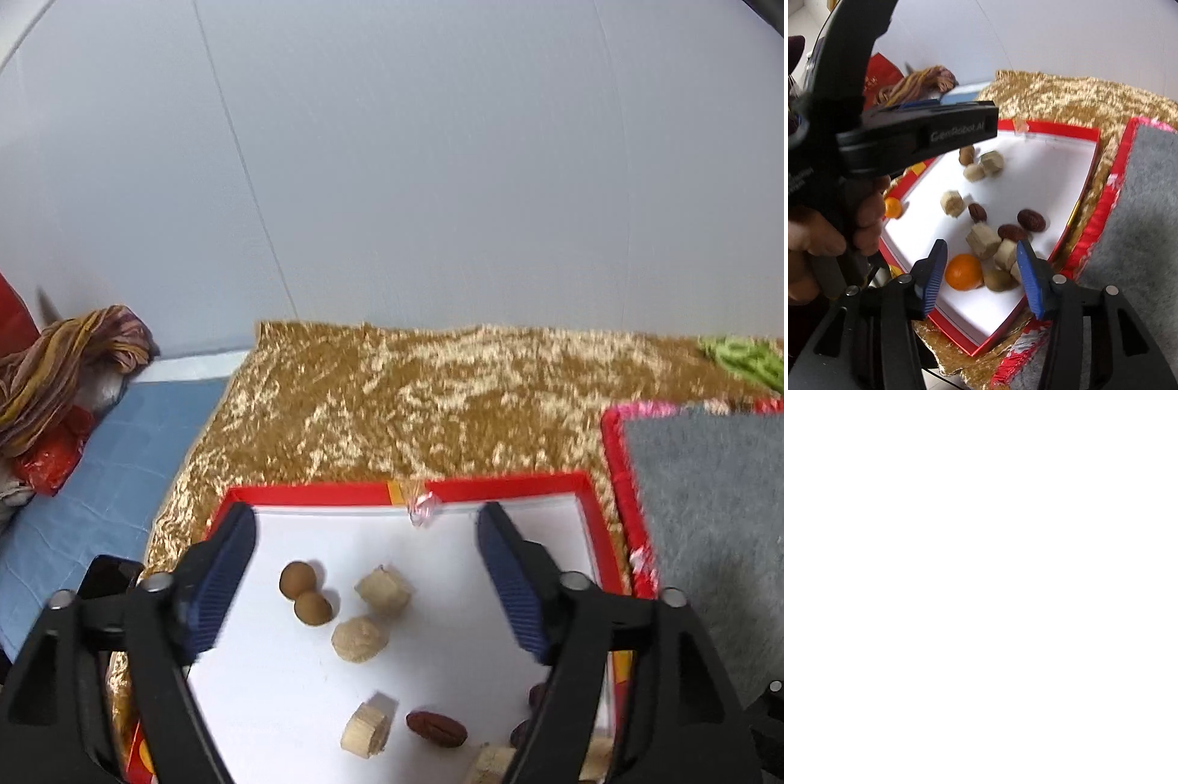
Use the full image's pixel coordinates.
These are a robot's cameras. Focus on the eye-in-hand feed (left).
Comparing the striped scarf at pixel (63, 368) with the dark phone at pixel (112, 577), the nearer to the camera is the dark phone.
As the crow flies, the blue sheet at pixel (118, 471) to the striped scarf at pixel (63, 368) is 0.18 m.
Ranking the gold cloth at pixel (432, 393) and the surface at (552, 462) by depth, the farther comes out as the gold cloth at pixel (432, 393).
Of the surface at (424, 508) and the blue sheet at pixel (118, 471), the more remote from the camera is the blue sheet at pixel (118, 471).
